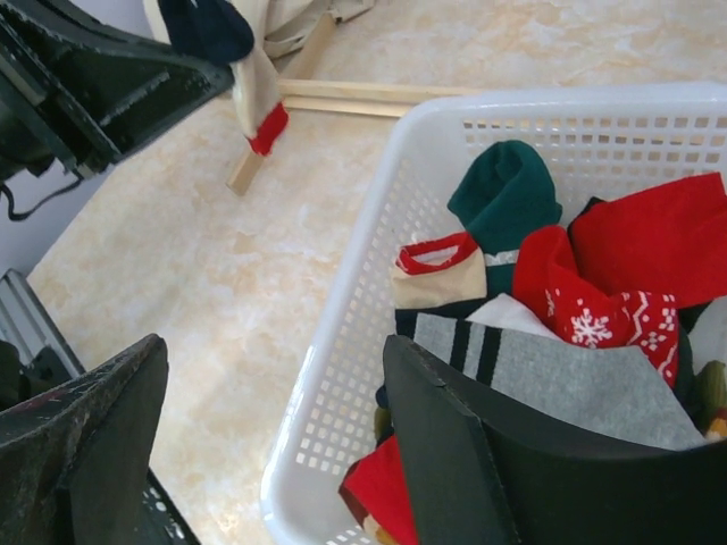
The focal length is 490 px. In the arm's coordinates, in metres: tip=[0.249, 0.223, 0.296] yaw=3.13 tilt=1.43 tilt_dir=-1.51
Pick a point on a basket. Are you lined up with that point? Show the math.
Basket: at (535, 103)
Where the gripper would land if lowered straight down: (452, 477)
Offset right in the image ≈ 0.117 m
Offset up in the image ≈ 0.224 m
Image right, in the arm's axes = (cos(yaw), sin(yaw)) = (cos(3.13), sin(3.13)) = (-1.000, 0.012)
Image up, in the arm's axes = (-sin(yaw), cos(yaw)) = (-0.012, -1.000)
Move = offset right · image right + offset up · image up = 0.117 · (-1.000, 0.012) + 0.224 · (-0.012, -1.000) = (-0.120, -0.223) m
New position = tip + move = (0.249, 0.223) + (-0.120, -0.223) = (0.129, 0.000) m
Distance to move = √((-0.120)² + (-0.223)²) = 0.253 m
Lined up (within 0.02 m)? 0.253 ≥ 0.02, so no
